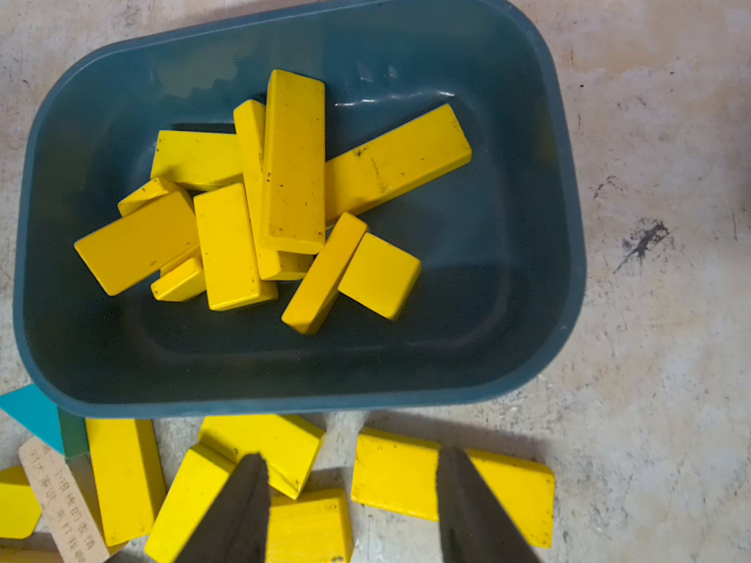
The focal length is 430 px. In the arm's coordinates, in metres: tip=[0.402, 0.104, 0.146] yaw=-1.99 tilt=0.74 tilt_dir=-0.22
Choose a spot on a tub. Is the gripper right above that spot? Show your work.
Tub: at (392, 390)
Spot straight below the gripper: (393, 417)
Error right in the picture ≈ 0.005 m
Error up in the picture ≈ 0.015 m
Picture right, in the arm's axes = (cos(yaw), sin(yaw)) = (cos(-1.99), sin(-1.99)) = (-0.407, -0.913)
Picture up, in the arm's axes = (-sin(yaw), cos(yaw)) = (0.913, -0.407)
Move = error right * picture right + error up * picture up = 0.005 * (-0.407, -0.913) + 0.015 * (0.913, -0.407) = (0.012, -0.011) m
New position = tip + move = (0.402, 0.104) + (0.012, -0.011) = (0.414, 0.093) m
Distance to move = sqrt(0.012^2 + (-0.011)^2) = 0.016 m
Lined up (within 0.02 m)? 0.016 < 0.02, so yes
